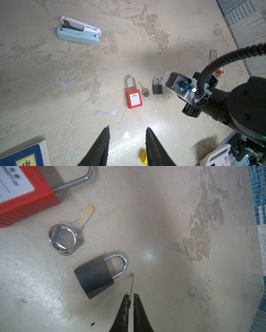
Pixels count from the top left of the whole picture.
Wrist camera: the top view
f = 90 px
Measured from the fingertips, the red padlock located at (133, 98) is seventeen centimetres away.
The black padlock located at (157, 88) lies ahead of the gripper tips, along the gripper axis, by twenty centimetres.
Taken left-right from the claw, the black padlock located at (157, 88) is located ten centimetres to the right.
